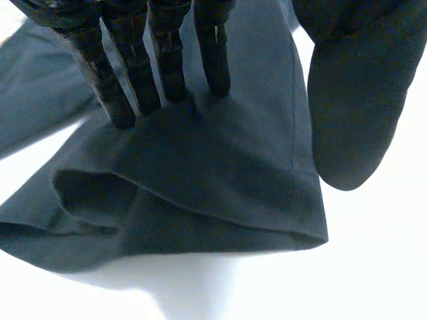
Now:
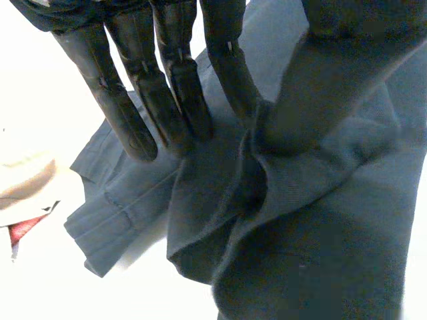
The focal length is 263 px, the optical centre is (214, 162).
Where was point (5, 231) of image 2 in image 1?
out of view
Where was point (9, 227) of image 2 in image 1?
out of view
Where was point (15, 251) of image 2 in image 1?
out of view
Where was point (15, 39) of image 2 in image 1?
out of view
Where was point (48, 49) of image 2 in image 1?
out of view
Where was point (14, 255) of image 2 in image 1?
out of view
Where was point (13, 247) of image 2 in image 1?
out of view
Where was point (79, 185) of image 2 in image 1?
out of view
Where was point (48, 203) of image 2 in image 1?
out of view
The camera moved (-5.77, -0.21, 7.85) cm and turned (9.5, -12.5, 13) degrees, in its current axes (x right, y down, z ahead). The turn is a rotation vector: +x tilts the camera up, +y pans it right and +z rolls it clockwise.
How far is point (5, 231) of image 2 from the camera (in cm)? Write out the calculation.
In image 1: out of view, so can't triangulate
Depth ≈ 30.4 cm
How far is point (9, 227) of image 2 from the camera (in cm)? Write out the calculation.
In image 1: out of view, so can't triangulate
Depth ≈ 31.5 cm
